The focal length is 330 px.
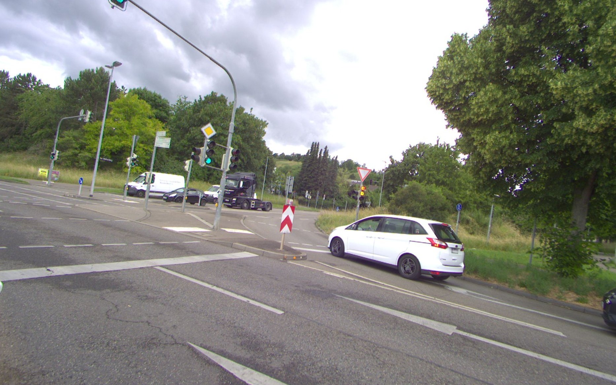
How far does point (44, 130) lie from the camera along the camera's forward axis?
56541 mm

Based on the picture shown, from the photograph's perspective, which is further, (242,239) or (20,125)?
(20,125)

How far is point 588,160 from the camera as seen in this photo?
930 centimetres

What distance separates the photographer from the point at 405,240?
29.1 ft

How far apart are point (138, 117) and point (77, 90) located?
8945 millimetres

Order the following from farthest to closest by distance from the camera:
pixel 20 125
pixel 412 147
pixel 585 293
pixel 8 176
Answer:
pixel 20 125 > pixel 412 147 > pixel 8 176 > pixel 585 293

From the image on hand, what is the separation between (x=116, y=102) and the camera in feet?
155

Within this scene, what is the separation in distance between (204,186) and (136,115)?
14.0m

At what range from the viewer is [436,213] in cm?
2594

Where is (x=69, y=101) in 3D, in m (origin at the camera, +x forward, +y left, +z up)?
(48.85, 35.61, 13.08)

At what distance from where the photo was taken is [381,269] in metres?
9.67

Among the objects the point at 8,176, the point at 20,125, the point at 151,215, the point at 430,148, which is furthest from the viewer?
the point at 20,125

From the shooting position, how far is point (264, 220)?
22587 millimetres

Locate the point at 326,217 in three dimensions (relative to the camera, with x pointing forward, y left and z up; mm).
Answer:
(25345, -1407, -1855)

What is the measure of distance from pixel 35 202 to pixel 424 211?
78.7ft

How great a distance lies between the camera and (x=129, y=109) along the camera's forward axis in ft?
158

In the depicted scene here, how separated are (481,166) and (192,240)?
1046cm

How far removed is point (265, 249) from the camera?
8805 millimetres

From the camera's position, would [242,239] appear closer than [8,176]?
Yes

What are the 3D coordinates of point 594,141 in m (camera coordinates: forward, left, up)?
(7.40, -6.47, 1.11)

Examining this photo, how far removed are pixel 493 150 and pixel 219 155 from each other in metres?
50.5

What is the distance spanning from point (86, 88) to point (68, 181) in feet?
68.8

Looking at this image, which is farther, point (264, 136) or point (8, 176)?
point (264, 136)
